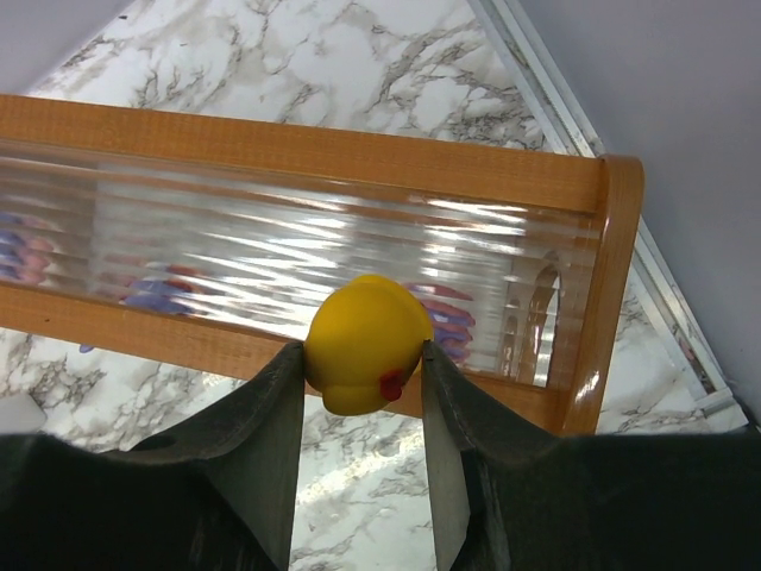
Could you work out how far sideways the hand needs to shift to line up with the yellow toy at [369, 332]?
Right: 0.2 centimetres
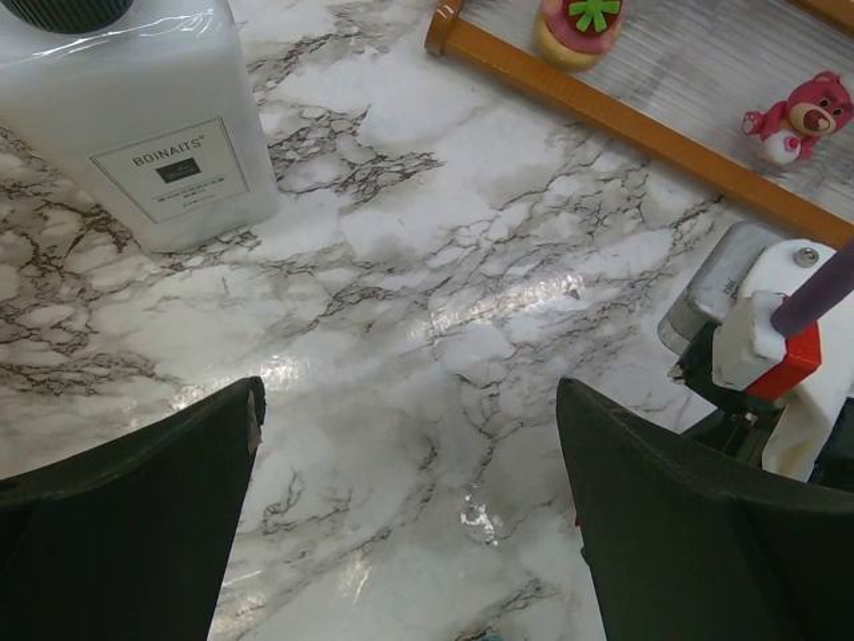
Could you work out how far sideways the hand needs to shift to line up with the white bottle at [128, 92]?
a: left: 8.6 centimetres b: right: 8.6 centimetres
a
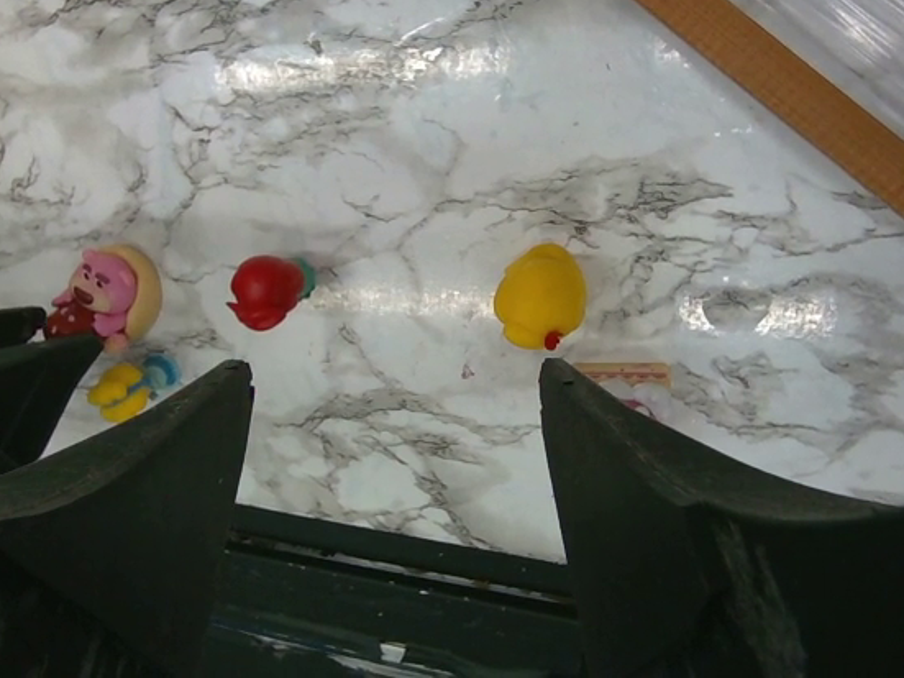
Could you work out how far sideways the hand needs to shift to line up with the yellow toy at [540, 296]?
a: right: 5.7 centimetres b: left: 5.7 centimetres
a
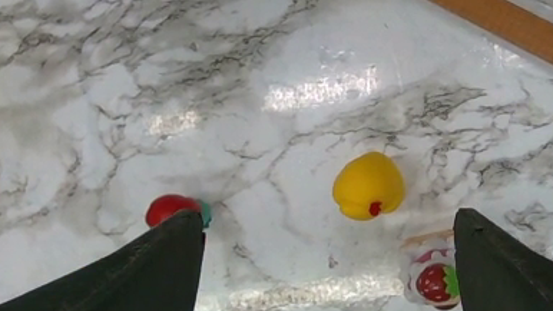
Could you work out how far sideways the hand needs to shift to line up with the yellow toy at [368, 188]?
Right: 1.8 centimetres
